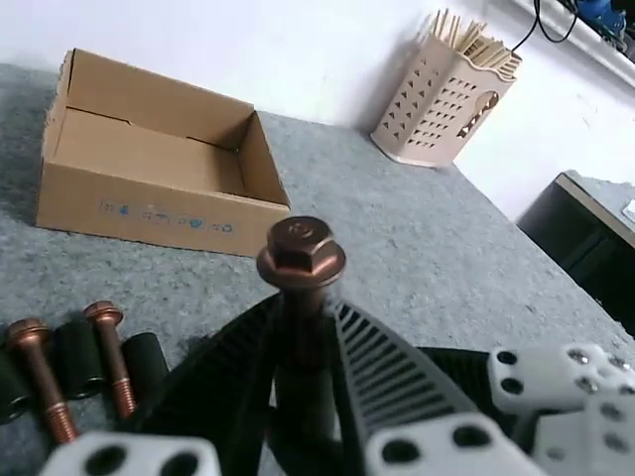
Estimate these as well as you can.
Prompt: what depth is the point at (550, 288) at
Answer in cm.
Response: 55.2 centimeters

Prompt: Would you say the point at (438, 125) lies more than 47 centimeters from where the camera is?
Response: yes

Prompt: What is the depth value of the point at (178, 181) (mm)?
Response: 363 millimeters

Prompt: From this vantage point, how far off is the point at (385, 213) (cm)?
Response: 49.7 centimeters

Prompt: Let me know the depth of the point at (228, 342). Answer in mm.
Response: 106 millimeters

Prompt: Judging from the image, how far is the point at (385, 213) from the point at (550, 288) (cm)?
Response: 23.4 centimeters

